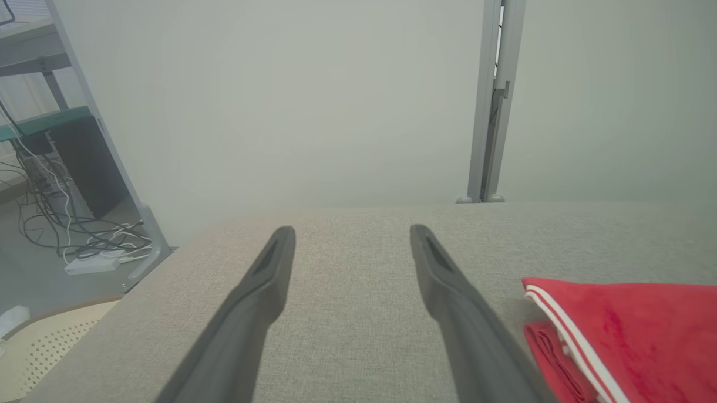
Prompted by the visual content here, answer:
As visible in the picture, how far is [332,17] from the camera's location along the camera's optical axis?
1.930 feet

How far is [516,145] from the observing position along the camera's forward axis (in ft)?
2.153

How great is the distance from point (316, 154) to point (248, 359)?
0.686 metres

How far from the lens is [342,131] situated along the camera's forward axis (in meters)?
0.689

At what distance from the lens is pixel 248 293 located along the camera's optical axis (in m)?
0.070

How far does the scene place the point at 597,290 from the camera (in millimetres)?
199

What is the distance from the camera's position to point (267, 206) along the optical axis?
2.673 ft

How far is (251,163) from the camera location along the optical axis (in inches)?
29.97

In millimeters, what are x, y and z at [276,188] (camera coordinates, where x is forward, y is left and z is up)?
(785, 224, 35)

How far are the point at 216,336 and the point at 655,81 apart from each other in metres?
0.843

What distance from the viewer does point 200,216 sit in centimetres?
86.8

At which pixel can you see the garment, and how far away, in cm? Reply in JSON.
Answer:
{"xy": [639, 335], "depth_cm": 17.1}

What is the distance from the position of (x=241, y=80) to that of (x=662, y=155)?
96.4 cm

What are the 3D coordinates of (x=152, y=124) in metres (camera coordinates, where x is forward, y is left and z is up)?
(0.751, 0.544, 0.206)

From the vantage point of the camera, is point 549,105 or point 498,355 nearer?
point 498,355

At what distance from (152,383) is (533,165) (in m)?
0.768

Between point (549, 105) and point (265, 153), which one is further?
point (265, 153)

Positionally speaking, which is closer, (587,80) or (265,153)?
(587,80)
